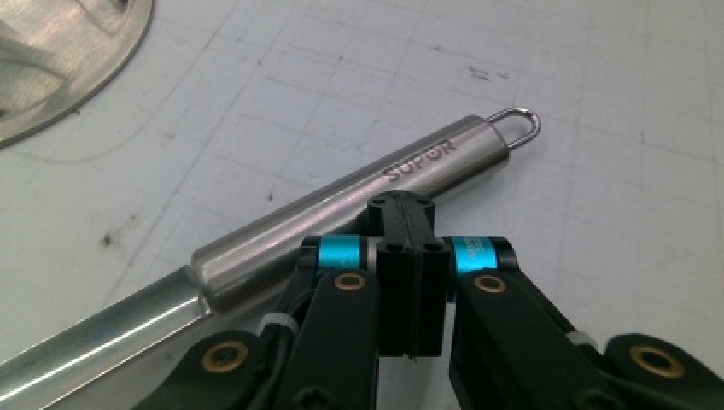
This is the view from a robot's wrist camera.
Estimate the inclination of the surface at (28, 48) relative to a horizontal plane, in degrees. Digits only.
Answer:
5
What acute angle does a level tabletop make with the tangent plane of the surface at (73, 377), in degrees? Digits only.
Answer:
35
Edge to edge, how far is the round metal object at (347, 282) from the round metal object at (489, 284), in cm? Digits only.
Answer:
2
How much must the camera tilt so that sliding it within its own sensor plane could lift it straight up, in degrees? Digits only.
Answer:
64
